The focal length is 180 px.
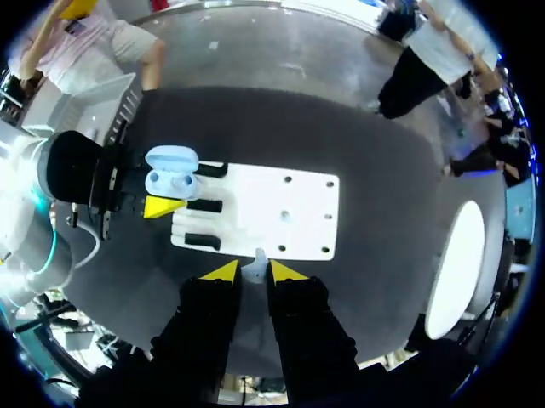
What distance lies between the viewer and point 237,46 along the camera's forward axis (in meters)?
1.210

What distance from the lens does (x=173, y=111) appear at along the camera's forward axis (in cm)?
32.5

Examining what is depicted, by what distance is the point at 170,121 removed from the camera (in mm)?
322

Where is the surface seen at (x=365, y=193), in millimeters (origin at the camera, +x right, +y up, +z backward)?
(208, 10, -319)

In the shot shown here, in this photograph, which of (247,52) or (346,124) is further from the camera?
(247,52)

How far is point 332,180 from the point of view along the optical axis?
314mm

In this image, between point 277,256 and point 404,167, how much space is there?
1.178 feet

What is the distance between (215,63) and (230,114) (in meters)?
1.338

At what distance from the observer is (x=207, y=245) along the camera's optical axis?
277 mm

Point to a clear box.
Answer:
(106, 105)

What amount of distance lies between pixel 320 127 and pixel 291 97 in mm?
92

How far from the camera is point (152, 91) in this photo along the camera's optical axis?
1.084ft

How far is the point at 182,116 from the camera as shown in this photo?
32.4 cm

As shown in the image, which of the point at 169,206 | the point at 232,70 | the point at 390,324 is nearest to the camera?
the point at 169,206

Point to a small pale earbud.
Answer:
[256, 269]

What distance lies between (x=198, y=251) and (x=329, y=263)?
23.8cm

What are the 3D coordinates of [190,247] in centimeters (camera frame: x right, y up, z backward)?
(-12.7, -8.8, -29.6)

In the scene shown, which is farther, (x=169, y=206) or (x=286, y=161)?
(x=286, y=161)

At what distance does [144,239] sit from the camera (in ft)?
0.966
